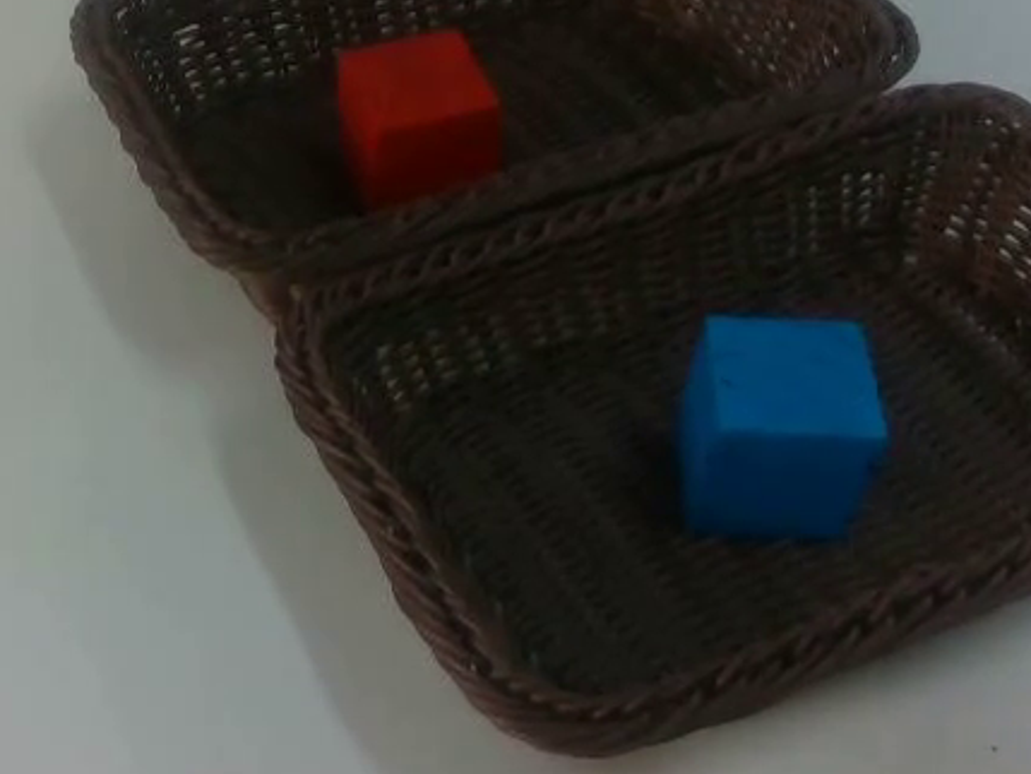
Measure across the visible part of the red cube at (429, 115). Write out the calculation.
Actual size ≈ 6.0 cm
Edge pixels: (341, 134), (499, 100)
Size in the image = √((499 - 341)² + (134 - 100)²) = 162 px
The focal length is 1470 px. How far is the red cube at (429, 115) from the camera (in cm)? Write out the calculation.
Distance from the camera = focal length × actual size / size in the image = 1470 × 6.0 / 162 = 54.4 cm
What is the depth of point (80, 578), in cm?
49.4
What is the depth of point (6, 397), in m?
0.550
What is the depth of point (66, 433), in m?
0.537
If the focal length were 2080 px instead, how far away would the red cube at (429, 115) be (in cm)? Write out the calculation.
Distance from the camera = focal length × actual size / size in the image = 2080 × 6.0 / 162 = 77.0 cm
